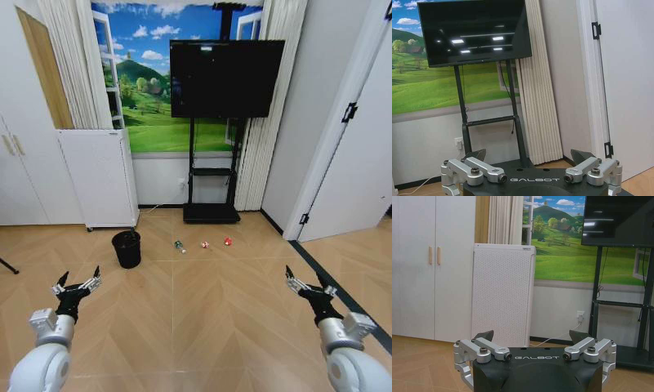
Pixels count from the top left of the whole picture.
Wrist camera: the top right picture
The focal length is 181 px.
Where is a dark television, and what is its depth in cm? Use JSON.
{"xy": [474, 30], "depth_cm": 164.6}
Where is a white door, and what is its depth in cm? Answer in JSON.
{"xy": [635, 77], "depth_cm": 146.9}
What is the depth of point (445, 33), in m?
1.600
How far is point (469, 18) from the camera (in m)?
1.628
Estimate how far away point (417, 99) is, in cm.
181.1
